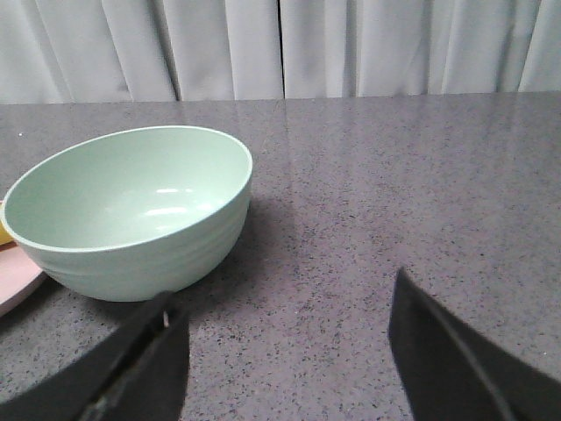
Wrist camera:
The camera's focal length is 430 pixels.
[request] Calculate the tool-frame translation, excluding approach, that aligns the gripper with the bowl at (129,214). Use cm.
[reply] 15.9 centimeters left / 9.9 centimeters down
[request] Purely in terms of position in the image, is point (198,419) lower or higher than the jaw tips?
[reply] Lower
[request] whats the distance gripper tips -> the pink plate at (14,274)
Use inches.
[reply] 15.0 inches
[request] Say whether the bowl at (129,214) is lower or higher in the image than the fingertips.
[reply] Higher
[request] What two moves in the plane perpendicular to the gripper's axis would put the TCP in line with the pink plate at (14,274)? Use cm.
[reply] 24.9 centimeters left / 13.5 centimeters down
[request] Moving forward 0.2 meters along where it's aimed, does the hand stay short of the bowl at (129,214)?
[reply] Yes
